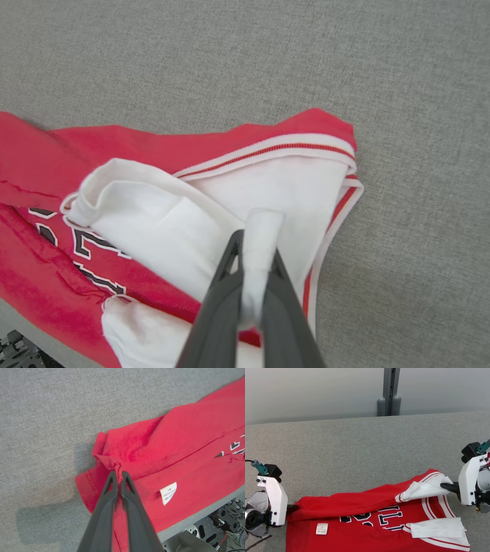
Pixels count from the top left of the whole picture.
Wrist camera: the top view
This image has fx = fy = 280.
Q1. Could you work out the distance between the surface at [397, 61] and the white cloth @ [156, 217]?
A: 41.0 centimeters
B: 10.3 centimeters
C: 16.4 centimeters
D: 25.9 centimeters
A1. C: 16.4 centimeters

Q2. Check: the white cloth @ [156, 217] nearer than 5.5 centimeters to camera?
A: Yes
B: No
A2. B: No

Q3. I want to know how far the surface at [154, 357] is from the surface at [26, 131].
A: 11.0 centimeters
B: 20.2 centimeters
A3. B: 20.2 centimeters

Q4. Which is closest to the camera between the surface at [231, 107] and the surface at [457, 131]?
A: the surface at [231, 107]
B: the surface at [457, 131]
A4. B: the surface at [457, 131]

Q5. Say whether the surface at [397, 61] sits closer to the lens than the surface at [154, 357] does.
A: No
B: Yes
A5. A: No

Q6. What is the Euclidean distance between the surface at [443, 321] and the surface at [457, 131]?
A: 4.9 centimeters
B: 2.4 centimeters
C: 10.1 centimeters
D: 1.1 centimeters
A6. C: 10.1 centimeters

